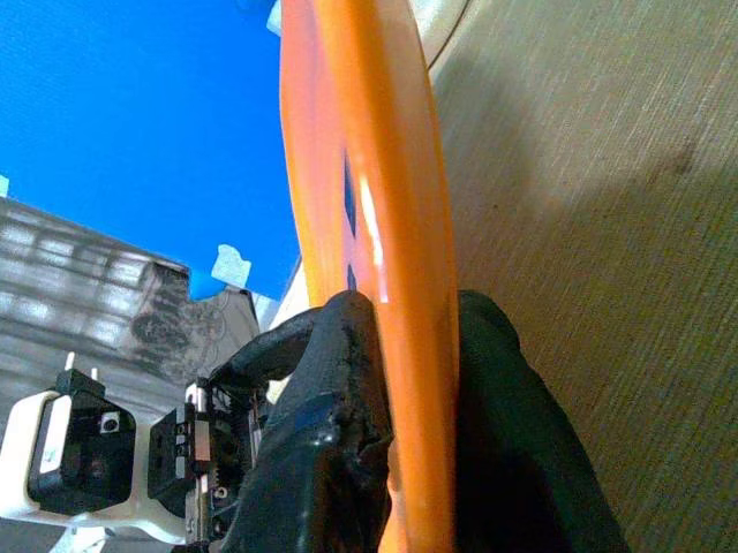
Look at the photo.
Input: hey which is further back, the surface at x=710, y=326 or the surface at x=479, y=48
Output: surface at x=479, y=48
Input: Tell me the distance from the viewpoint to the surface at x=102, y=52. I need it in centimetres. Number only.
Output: 32.3
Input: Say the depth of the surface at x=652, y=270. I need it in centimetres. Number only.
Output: 10.8
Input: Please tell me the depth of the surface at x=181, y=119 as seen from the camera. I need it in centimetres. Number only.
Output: 34.5
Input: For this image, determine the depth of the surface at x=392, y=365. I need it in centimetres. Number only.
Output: 6.1
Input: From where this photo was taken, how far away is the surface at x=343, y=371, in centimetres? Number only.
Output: 6.6
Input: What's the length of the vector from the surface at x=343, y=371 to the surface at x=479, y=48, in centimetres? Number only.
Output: 21.6
